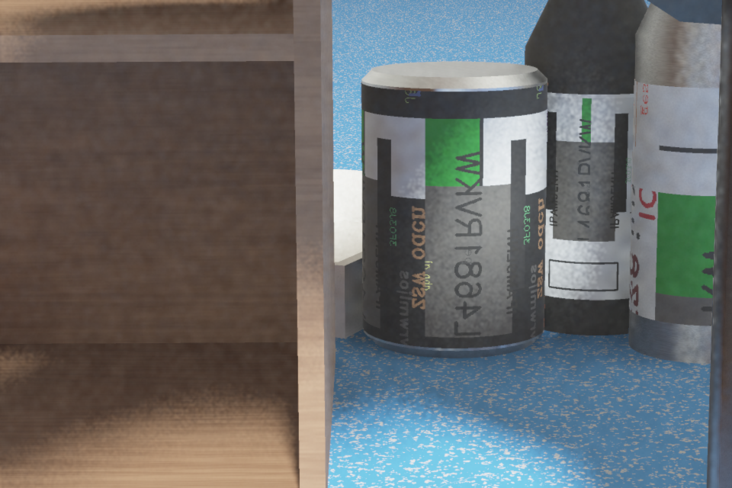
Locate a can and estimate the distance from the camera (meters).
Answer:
[454, 207], 0.683 meters

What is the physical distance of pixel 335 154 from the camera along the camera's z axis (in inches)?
49.25

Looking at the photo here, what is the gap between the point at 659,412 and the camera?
0.625 m

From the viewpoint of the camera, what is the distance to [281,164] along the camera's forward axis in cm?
68.2

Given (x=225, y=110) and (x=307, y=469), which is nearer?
(x=307, y=469)

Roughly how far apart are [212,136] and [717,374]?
344mm

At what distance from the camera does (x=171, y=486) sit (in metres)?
0.526

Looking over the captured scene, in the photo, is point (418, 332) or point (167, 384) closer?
point (167, 384)

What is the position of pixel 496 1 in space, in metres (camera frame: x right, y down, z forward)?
(0.221, -0.413, 3.035)

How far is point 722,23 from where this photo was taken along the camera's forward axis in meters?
0.364

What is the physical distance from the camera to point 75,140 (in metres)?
0.680

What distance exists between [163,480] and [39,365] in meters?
0.147

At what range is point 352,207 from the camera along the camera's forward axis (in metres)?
0.975

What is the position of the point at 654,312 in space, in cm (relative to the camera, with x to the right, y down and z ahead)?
(11.2, 2.7, 69.5)

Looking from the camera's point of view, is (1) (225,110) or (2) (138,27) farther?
(1) (225,110)

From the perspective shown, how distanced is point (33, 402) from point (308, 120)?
175 mm

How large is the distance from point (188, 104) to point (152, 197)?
1.52 inches

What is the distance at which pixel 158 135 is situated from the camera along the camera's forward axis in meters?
0.679
